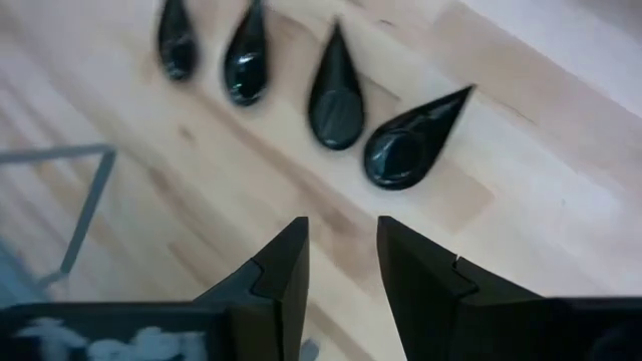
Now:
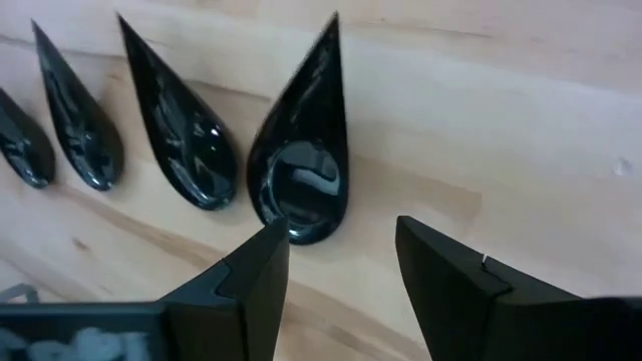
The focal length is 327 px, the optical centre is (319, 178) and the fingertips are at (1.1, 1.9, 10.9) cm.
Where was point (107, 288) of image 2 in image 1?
[196, 171]
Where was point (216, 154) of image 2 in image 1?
[352, 120]
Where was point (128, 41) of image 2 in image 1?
[336, 39]
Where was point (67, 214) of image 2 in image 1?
[186, 107]
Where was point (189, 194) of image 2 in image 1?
[320, 134]
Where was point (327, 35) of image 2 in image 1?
[461, 92]
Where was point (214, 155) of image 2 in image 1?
[352, 119]
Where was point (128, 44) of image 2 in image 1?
[335, 40]
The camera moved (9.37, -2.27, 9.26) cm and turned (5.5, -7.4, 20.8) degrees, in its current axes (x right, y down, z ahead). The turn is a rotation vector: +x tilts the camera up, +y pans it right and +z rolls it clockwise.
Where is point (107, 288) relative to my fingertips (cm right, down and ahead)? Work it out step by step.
In image 1: (196, 171)
Lens distortion: small
Without the rotation = (196, 171) rotated by (-5.5, 7.4, -20.8) degrees = (251, 237)
Parallax in x = 251 − 107 = 144 px
Pixels from centre = 251 − 319 = -68 px
Depth = (focal length × move right − pixels from centre × move ahead) ÷ parallax = (327 × 9.37 − (-68) × 9.26) ÷ 144 = (3063.99 − (-629.68)) ÷ 144 = 3693.67 ÷ 144 = 25.7 cm
Right of the camera ≈ -16.9 cm
Down from the camera ≈ 8.7 cm
From the fingertips = (right, down, depth) − fingertips = (-16.9, 8.7, 25.7) − (1.1, 1.9, 10.9) = (-18.0, 6.8, 14.8) cm
Is that point where the fingertips would close? no
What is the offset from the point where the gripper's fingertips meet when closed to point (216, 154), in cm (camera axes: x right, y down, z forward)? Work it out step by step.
In image 1: (352, 120)
Lens distortion: small
Without the rotation = (352, 120) rotated by (-5.5, 7.4, -20.8) degrees = (376, 135)
Parallax in x = 376 − 216 = 160 px
Pixels from centre = 376 − 319 = 57 px
Depth = (focal length × move right − pixels from centre × move ahead) ÷ parallax = (327 × 9.37 − 57 × 9.26) ÷ 160 = (3063.99 − 527.82) ÷ 160 = 2536.17 ÷ 160 = 15.9 cm
Right of the camera = (x − centre x) × depth ÷ focal length = (216 − 319) × 15.9 ÷ 327 = -5.0 cm
Down from the camera = (y − centre y) × depth ÷ focal length = (154 − 178) × 15.9 ÷ 327 = -1.2 cm
From the fingertips = (right, down, depth) − fingertips = (-5.0, -1.2, 15.9) − (1.1, 1.9, 10.9) = (-6.1, -3.1, 5.0) cm
Is that point where the fingertips would close? no
